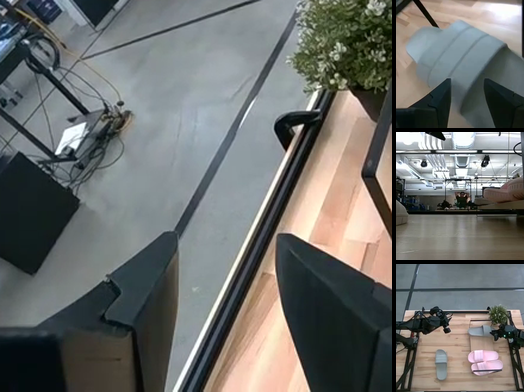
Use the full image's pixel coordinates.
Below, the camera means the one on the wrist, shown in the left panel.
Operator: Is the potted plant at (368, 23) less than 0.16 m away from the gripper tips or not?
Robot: No.
